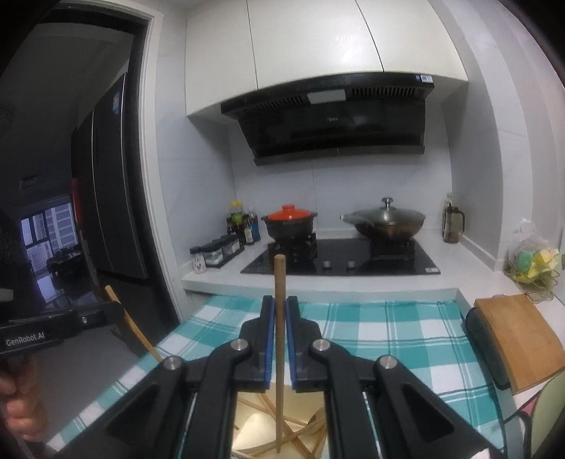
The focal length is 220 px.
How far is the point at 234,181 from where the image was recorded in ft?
4.120

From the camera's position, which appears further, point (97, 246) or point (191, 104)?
point (97, 246)

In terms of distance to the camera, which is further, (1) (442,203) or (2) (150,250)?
(1) (442,203)

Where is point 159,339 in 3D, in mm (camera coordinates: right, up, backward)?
(-666, -533, -997)

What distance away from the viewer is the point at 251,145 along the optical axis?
100.7 centimetres

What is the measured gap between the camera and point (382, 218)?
28.20 inches

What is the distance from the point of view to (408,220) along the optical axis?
676 mm

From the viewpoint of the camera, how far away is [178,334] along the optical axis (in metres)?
0.574

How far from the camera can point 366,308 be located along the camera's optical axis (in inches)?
23.23

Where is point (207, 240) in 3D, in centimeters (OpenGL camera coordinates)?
(-34.7, 1.8, -102.1)

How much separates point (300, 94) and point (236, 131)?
0.594 meters

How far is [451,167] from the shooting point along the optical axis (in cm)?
81.1

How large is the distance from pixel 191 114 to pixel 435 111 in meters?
1.247

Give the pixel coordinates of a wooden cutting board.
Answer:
[519, 339]

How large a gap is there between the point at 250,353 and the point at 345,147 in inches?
41.79

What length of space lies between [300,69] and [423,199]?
0.858 metres

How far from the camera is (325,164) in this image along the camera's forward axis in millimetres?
1067

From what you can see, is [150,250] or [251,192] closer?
[150,250]
